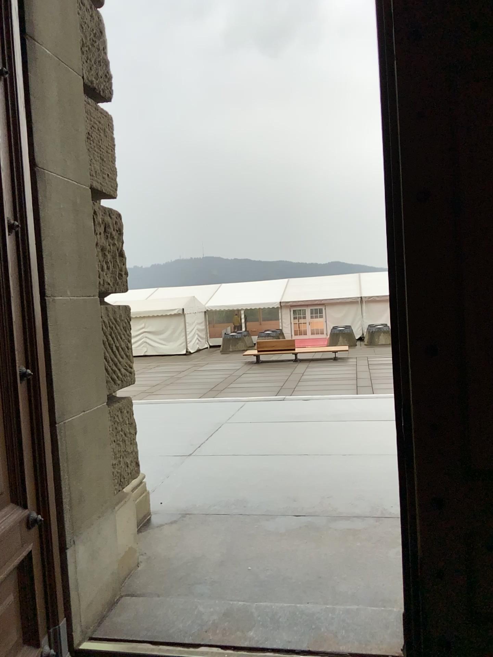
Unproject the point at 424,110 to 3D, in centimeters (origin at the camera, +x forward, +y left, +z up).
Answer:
(181, -58, 72)

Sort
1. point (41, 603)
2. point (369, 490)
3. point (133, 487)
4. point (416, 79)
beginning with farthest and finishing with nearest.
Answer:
point (369, 490) → point (133, 487) → point (41, 603) → point (416, 79)

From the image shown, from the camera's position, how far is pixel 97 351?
2588mm

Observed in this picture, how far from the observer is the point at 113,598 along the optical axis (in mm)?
2641

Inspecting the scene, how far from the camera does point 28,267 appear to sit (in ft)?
6.55

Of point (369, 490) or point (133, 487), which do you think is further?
point (369, 490)

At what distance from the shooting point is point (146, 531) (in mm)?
3398

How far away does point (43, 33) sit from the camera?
2189mm

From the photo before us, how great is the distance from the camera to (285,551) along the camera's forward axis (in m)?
3.03

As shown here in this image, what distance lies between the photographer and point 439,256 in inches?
72.1

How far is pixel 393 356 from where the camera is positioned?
1.94 m

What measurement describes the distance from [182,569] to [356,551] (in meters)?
0.94

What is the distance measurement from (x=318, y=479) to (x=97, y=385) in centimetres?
213

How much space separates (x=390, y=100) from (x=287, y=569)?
88.8 inches

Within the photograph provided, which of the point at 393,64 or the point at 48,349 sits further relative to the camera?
the point at 48,349

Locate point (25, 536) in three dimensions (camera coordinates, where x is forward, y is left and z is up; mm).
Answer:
(1864, 755, -714)

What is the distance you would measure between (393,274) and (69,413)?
4.61 feet

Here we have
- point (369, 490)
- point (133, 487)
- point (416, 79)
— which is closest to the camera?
point (416, 79)

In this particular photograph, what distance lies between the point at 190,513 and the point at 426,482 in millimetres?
2202

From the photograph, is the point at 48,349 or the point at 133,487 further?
the point at 133,487

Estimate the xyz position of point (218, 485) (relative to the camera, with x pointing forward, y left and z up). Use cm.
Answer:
(416, 22, -120)

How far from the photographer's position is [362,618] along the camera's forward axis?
2.34 meters

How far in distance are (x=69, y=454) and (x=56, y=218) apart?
3.18 feet
